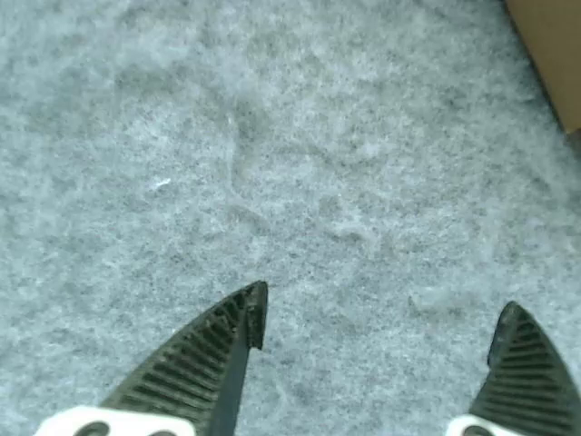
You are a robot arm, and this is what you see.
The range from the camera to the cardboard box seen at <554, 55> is 0.14m.
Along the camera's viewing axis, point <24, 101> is 0.15m out.
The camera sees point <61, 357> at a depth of 0.13m.
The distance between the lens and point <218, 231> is 0.14m.
